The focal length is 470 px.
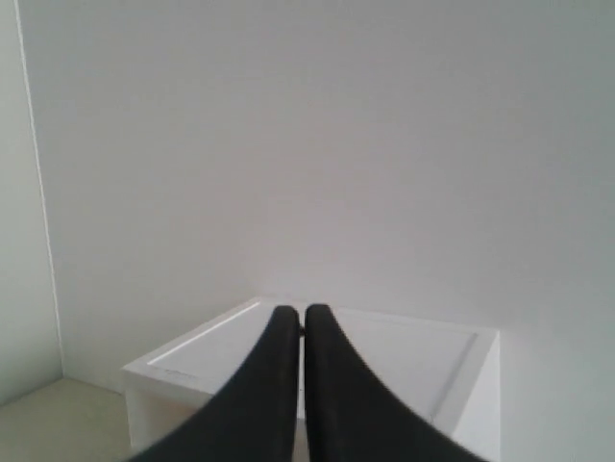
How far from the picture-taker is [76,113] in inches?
34.45

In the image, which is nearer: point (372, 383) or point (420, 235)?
point (372, 383)

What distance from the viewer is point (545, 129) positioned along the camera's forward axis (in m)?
0.48

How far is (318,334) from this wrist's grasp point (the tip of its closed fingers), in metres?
0.02

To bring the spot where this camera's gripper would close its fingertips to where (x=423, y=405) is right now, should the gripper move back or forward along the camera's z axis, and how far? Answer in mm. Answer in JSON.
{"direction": "forward", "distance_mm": 289}

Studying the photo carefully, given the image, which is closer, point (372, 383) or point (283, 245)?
point (372, 383)

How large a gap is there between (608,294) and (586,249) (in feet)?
0.16

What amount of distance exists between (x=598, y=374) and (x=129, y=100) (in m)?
0.76

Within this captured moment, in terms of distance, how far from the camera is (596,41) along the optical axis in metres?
0.44

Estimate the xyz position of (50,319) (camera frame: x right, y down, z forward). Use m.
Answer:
(-0.554, 0.232, 1.036)

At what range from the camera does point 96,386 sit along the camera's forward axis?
1.01m

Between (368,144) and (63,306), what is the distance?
2.596 feet

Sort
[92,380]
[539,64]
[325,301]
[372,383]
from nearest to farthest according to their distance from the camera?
[372,383] → [539,64] → [325,301] → [92,380]

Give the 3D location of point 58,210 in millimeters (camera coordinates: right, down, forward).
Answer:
(-503, -3, 969)

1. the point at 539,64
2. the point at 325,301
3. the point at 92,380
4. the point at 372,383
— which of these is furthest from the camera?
the point at 92,380

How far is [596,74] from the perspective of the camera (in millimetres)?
447

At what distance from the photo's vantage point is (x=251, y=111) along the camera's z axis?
664 millimetres

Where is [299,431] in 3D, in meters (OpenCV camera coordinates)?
(-0.001, 0.047, 0.102)

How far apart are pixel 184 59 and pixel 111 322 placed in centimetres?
53.6

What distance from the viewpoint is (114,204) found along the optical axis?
2.845 feet

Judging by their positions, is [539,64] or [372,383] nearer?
[372,383]

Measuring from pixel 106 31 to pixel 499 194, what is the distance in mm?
670

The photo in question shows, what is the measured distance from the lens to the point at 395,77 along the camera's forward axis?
0.55 meters

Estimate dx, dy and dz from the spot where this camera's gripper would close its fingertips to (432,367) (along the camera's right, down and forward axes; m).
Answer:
(0.127, 0.123, 0.354)

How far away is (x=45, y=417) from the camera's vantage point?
90.5cm

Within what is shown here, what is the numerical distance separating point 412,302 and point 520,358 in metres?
0.13

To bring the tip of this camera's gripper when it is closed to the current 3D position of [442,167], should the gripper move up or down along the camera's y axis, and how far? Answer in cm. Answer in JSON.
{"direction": "up", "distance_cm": 8.2}
